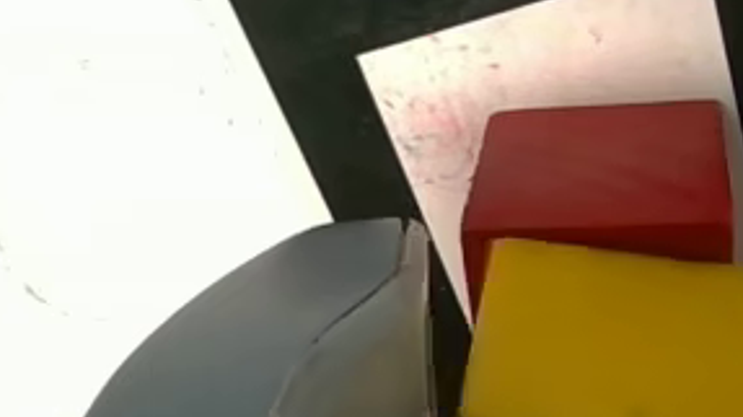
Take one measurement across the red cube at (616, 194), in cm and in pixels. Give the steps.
Real size: about 4.1 cm
Opposite edges: (465, 213), (729, 180)
Size in the image = sqrt((729 - 465)^2 + (213 - 180)^2) = 266 px
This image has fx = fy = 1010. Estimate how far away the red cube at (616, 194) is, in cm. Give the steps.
Depth = focal length * real size / size in the image = 1010 * 4.1 / 266 = 15.6 cm
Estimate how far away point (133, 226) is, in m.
0.21
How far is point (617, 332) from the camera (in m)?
0.13
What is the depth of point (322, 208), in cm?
20.2
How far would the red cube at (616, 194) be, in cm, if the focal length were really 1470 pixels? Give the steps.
Depth = focal length * real size / size in the image = 1470 * 4.1 / 266 = 22.7 cm
